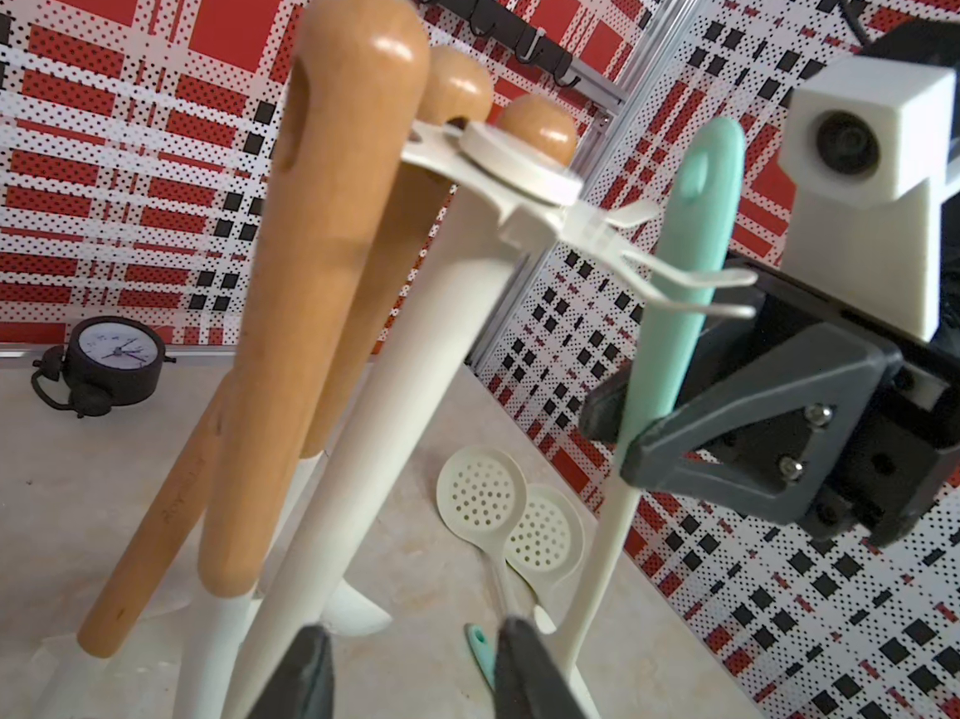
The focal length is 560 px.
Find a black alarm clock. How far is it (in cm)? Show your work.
Location: (111, 357)
Opposite edges: (71, 333), (130, 404)
Apparent size = √((130 - 71)² + (404 - 333)²) = 92 px
True size ≈ 8.4 cm
Distance = focal length × true size / apparent size = 560 × 8.4 / 92 = 51.1 cm
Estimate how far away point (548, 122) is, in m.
0.136
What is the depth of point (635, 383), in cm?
17.2
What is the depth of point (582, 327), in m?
0.890
